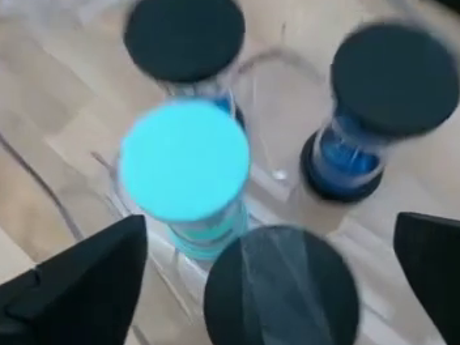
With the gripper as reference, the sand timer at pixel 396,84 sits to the right.
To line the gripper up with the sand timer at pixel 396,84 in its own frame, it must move 3 centimeters up.
